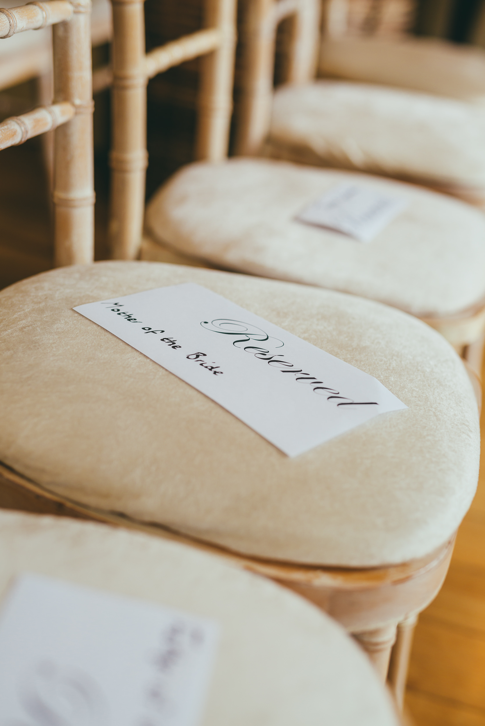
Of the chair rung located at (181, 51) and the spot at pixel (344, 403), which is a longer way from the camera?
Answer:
The chair rung located at (181, 51)
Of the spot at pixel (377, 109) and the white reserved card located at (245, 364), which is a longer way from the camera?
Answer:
The spot at pixel (377, 109)
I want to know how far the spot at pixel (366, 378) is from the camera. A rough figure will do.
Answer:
55 centimeters
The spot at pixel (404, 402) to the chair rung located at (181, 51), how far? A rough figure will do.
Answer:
37 centimeters
